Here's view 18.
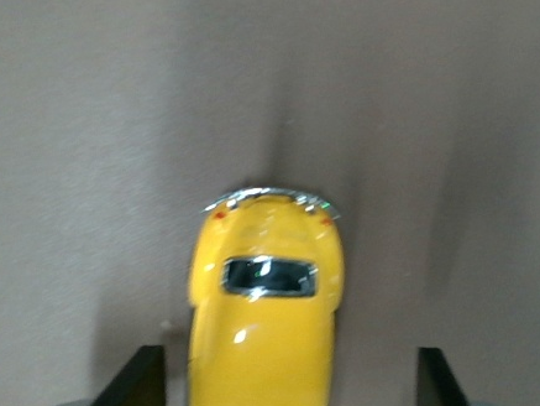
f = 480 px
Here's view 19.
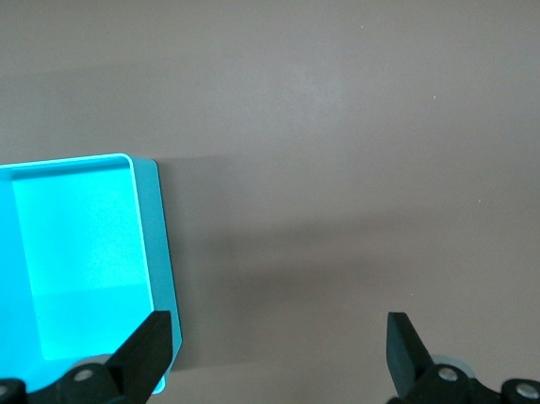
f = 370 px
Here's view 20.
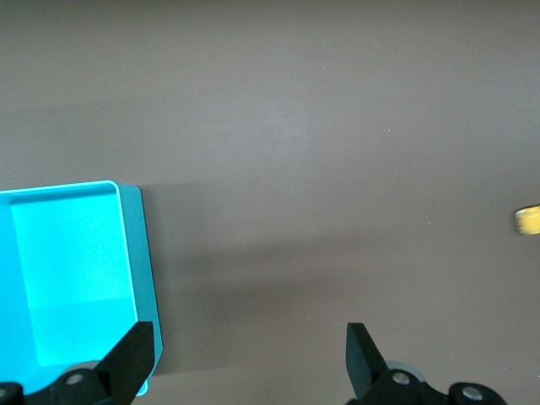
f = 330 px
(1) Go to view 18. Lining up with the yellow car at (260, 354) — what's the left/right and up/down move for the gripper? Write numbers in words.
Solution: Left: one centimetre, up: two centimetres.
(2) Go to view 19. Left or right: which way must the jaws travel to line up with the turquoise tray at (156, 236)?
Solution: Left.
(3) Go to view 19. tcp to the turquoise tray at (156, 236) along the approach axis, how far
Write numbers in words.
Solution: Thirty-four centimetres.
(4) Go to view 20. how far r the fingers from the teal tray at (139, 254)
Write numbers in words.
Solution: Thirty-nine centimetres.
